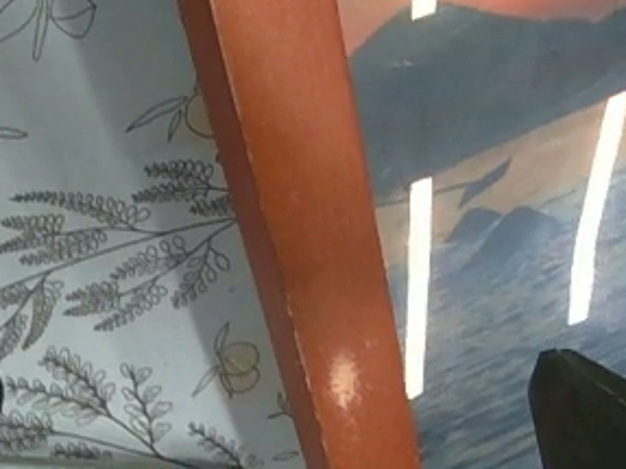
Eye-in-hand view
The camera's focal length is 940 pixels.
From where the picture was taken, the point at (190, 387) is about 22.3 centimetres away.
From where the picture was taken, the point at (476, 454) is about 22.6 centimetres away.
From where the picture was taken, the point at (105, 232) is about 20.4 centimetres away.
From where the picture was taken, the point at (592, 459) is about 12.4 centimetres away.
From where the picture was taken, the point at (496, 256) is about 20.1 centimetres away.
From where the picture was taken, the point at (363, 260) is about 17.6 centimetres away.
